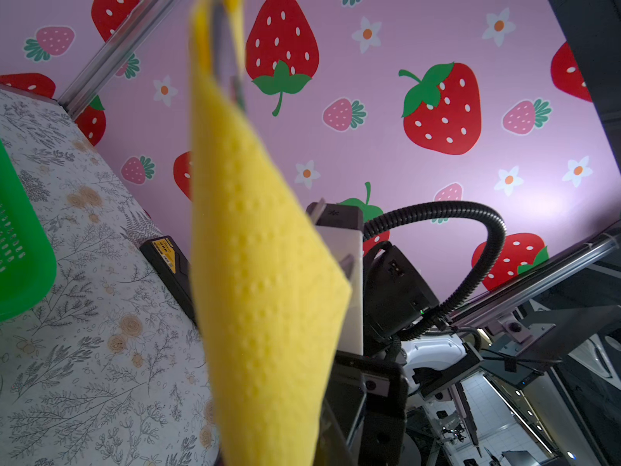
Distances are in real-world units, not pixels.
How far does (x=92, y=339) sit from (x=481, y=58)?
33.64 inches

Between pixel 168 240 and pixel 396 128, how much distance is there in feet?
1.889

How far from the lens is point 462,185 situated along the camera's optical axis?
0.654m

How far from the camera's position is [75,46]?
1.714 feet

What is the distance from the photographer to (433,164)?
0.644 m

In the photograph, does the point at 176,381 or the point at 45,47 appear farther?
the point at 45,47

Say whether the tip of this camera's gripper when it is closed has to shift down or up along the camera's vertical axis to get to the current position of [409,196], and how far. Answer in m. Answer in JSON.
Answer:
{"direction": "up", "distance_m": 0.134}

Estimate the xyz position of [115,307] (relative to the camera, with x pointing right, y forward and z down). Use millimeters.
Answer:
(-318, 390, 113)

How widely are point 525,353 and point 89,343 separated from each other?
0.835 m

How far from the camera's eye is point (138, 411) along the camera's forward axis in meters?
0.330

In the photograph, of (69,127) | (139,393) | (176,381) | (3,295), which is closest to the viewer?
(3,295)

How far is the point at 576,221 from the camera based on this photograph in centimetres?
67.3

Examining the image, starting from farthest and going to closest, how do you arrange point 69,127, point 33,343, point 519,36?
point 519,36, point 69,127, point 33,343

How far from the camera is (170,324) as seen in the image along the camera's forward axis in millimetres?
473

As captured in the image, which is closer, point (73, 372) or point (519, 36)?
point (73, 372)

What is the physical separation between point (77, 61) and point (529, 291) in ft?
3.826

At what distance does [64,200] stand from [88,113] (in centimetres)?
33.2

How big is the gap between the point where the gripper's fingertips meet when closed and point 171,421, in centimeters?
40.1

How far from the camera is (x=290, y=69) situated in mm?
603

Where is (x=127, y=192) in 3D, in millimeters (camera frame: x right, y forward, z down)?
(-438, 586, -89)

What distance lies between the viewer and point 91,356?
31.8 centimetres

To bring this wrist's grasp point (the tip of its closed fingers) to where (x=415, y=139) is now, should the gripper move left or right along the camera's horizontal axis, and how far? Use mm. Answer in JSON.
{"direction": "right", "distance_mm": 245}

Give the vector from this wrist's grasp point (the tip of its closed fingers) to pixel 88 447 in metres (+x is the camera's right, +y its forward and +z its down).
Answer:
(-0.242, 0.170, 0.173)

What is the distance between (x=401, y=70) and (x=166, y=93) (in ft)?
1.782

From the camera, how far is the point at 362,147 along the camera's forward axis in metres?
0.637

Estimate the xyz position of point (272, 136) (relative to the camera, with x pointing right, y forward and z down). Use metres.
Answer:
(-0.096, 0.632, -0.215)

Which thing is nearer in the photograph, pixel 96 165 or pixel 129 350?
pixel 129 350
